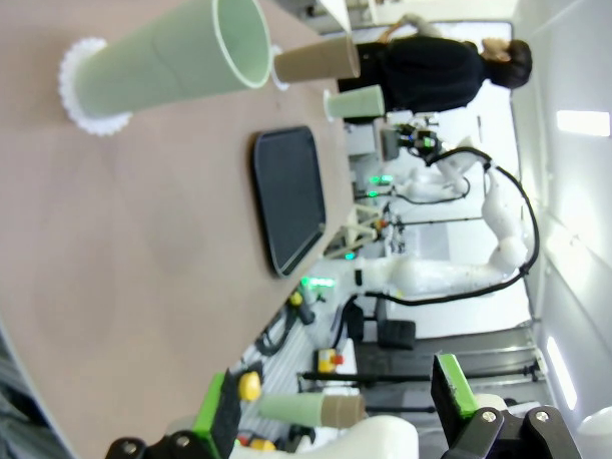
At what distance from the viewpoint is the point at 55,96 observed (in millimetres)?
249

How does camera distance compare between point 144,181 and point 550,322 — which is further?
point 550,322

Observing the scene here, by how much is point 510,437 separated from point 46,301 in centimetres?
31.4

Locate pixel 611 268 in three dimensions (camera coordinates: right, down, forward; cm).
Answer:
(242.6, 28.3, 214.7)

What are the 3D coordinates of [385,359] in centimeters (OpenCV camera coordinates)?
(91.4, 148.1, 392.9)

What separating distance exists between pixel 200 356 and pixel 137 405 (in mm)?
117

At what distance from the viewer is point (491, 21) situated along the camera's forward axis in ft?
10.179

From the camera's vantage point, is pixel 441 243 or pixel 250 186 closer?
pixel 250 186

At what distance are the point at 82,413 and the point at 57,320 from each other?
91 millimetres

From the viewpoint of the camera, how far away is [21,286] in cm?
21.7

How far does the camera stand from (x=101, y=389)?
0.284 meters

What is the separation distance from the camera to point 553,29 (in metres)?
2.352

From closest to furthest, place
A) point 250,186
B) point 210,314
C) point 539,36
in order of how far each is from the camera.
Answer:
point 210,314 < point 250,186 < point 539,36

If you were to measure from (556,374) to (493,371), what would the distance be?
0.749m

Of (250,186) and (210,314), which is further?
(250,186)

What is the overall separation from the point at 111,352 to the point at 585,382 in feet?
12.359

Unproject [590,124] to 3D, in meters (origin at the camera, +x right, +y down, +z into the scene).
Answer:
(2.286, -0.856, 2.203)

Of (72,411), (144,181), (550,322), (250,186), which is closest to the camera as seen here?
(72,411)

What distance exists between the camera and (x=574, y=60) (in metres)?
2.198

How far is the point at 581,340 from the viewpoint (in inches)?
102.88

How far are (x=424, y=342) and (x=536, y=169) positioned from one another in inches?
93.64

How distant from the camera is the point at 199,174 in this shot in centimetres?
45.2

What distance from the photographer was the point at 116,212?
32.2cm
